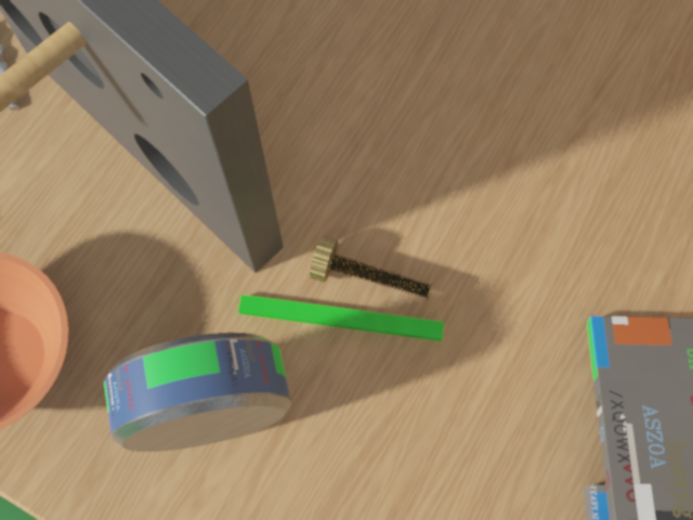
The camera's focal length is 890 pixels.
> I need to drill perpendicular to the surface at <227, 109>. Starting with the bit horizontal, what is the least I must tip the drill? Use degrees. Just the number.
0
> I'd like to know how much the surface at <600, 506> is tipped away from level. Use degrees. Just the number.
0
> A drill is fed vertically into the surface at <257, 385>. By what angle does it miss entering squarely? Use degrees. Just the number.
45
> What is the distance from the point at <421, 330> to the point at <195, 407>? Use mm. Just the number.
142
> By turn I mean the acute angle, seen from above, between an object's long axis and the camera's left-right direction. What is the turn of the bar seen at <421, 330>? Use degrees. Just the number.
8
